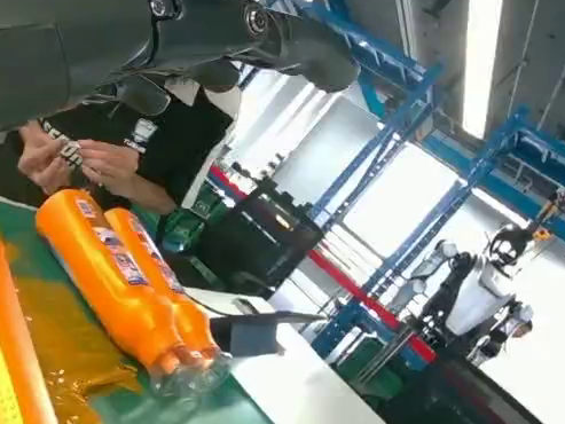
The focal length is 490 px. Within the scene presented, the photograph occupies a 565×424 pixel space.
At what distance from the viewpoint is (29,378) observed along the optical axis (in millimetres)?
275

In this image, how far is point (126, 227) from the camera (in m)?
0.704

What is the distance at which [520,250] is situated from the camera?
2845 millimetres

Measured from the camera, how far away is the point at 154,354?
20.80 inches

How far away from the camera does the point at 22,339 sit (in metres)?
0.294
